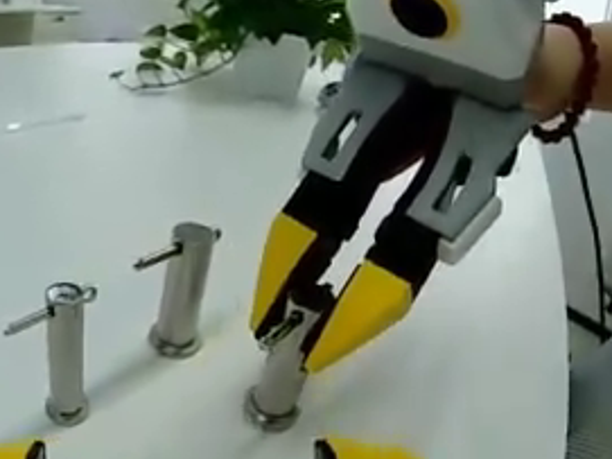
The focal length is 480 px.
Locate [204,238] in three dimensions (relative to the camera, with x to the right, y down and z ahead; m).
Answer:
(-0.044, 0.004, 0.203)

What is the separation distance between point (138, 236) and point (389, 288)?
204 mm

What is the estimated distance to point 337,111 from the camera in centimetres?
20.1

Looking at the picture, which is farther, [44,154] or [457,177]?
[44,154]

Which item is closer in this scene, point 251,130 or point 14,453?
point 14,453

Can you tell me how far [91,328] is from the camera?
0.22 m

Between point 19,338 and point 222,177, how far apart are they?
280mm

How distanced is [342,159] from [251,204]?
0.735ft

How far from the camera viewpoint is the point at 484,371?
283 millimetres

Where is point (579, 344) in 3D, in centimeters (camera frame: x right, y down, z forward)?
(133.1, 51.1, 195.5)

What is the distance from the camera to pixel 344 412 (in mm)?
221

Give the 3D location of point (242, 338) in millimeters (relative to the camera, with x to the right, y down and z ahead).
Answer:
(-33, 58, 250)

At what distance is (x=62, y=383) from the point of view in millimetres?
157

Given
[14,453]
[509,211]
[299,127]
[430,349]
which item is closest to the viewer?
[14,453]

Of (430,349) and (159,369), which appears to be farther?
(430,349)

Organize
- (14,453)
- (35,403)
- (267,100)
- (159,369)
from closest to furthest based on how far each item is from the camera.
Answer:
(14,453), (35,403), (159,369), (267,100)

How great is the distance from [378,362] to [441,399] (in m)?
0.04

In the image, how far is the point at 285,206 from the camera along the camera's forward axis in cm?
19.3

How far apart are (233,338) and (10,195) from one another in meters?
0.21

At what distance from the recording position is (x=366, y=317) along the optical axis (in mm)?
168

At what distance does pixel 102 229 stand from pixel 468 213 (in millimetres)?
241

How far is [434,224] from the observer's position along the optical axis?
0.17 metres

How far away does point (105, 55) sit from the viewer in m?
0.98
